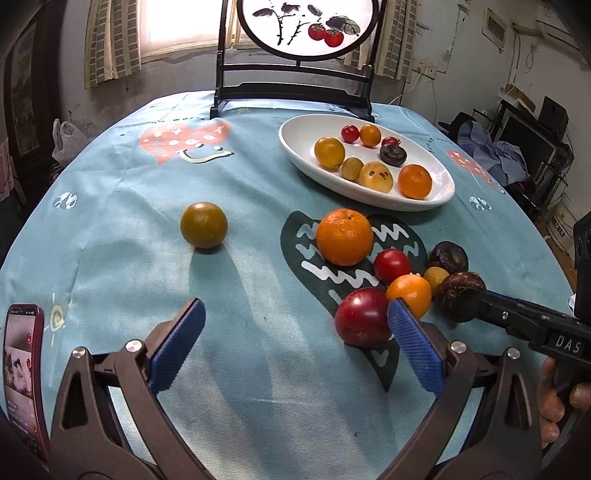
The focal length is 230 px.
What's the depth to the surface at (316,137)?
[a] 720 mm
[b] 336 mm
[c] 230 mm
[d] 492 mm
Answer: [b]
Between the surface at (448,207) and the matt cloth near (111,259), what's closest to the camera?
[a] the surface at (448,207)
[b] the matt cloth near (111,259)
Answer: [b]
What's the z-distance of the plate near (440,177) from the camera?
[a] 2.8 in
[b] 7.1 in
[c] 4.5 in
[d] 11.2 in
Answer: [d]
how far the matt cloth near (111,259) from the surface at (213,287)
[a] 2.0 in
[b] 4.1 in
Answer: [b]
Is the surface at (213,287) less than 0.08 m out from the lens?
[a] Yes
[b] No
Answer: [b]
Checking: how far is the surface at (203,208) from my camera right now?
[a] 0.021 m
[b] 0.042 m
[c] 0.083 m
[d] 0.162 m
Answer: [d]
